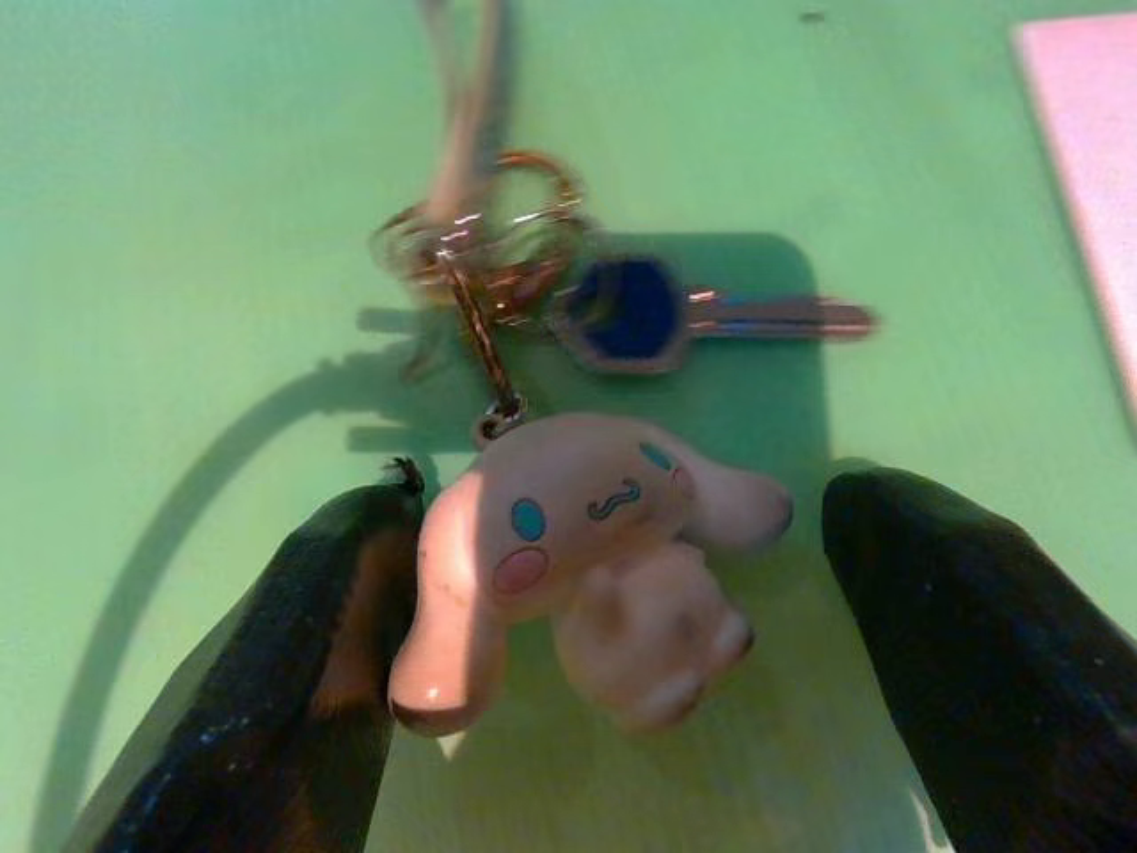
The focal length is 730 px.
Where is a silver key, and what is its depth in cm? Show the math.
Pixel: (626, 320)
Opposite edges: (549, 316), (873, 316)
Apparent span = 873 − 549 = 324 px
Physical span ≈ 5.0 cm
Depth = focal length × physical span / apparent span = 730 × 5.0 / 324 = 11.3 cm
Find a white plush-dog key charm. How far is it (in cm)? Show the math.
Pixel: (578, 523)
Opposite edges: (420, 553), (747, 622)
Apparent span = √((747 − 420)² + (622 − 553)²) = 334 px
Physical span ≈ 4.0 cm
Depth = focal length × physical span / apparent span = 730 × 4.0 / 334 = 8.7 cm
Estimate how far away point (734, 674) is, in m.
0.095
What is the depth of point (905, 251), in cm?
11.3
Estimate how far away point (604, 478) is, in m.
0.085
